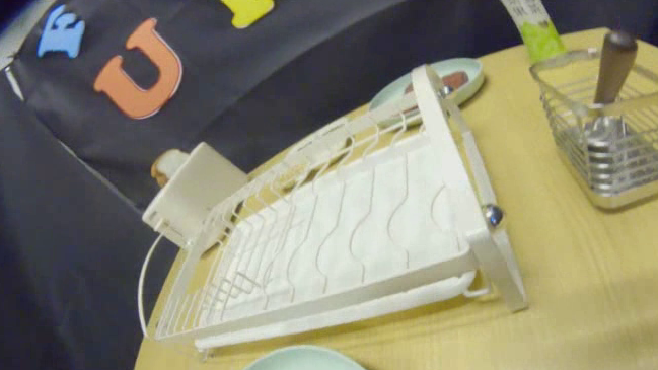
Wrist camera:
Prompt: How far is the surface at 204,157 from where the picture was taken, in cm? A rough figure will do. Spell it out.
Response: Sixty-eight centimetres

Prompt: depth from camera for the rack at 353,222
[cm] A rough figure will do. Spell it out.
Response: Thirty-four centimetres

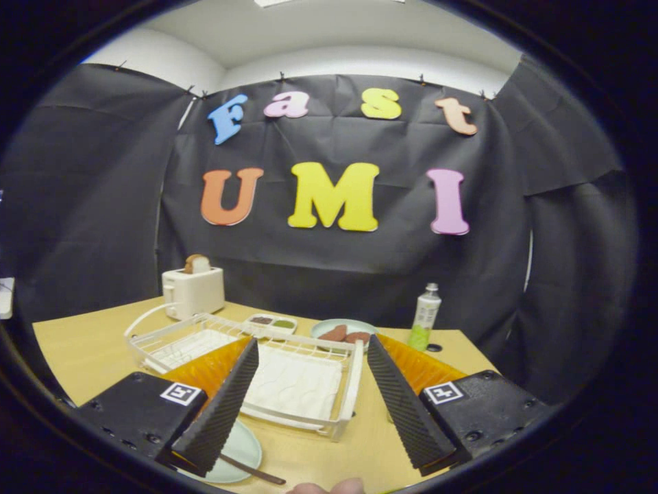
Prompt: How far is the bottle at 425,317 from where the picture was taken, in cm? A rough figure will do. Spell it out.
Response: Fifty centimetres

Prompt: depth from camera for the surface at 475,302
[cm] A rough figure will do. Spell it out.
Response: Seventy-six centimetres

